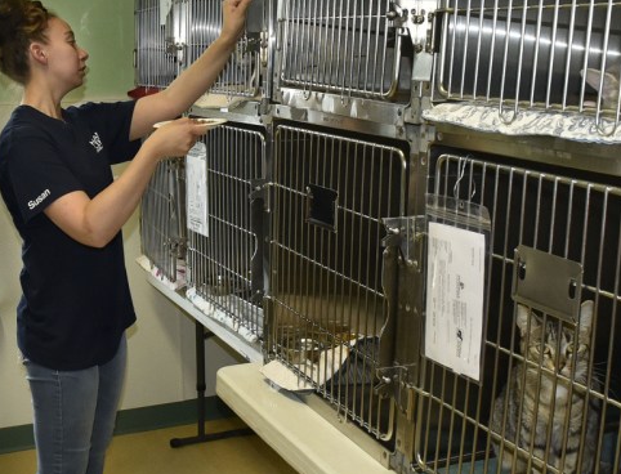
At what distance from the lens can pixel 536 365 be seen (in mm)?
1192

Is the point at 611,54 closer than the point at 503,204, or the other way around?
the point at 611,54

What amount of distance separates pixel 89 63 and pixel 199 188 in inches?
41.8

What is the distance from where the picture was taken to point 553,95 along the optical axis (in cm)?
130

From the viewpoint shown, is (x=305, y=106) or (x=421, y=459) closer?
(x=421, y=459)

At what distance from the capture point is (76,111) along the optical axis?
2067 mm

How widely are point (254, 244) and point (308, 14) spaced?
0.53 metres

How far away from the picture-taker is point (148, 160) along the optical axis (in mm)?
1727

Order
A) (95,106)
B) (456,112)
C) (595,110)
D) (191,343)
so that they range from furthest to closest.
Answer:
(191,343) > (95,106) > (456,112) > (595,110)

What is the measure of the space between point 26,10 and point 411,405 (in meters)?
1.18

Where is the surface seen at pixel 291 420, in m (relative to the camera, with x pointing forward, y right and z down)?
(1.68, -0.04, 0.35)

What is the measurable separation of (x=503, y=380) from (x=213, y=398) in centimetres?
203

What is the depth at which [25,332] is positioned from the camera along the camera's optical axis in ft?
6.34

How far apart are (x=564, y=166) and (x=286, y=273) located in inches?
32.8

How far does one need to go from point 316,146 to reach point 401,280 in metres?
0.46

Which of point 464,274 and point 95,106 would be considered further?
point 95,106

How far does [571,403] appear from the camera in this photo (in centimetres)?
114

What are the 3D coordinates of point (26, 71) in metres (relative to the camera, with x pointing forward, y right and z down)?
(1.91, -0.62, -0.36)

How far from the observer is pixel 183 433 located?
10.9 feet

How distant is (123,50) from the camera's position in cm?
314

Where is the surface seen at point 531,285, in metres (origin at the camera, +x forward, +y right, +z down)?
(1.17, 0.29, 0.06)

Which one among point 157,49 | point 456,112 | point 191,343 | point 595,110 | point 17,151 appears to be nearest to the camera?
point 595,110

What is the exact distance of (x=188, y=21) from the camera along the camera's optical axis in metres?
2.41
